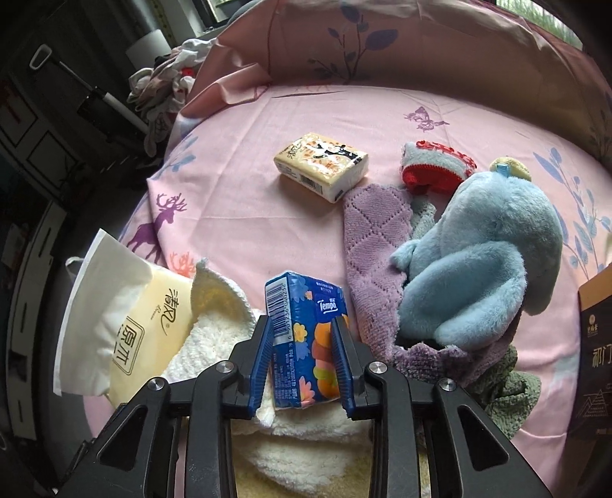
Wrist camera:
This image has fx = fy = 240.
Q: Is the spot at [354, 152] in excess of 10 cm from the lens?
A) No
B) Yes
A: B) Yes
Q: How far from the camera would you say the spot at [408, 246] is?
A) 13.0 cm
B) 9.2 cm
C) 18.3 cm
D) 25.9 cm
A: A) 13.0 cm
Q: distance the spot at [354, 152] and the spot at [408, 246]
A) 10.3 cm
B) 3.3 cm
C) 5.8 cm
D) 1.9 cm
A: A) 10.3 cm
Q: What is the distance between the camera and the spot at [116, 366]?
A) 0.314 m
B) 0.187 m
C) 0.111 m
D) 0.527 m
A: C) 0.111 m
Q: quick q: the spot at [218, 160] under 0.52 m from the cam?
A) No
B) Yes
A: B) Yes
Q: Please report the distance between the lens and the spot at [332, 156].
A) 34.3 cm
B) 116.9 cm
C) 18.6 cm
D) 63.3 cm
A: C) 18.6 cm
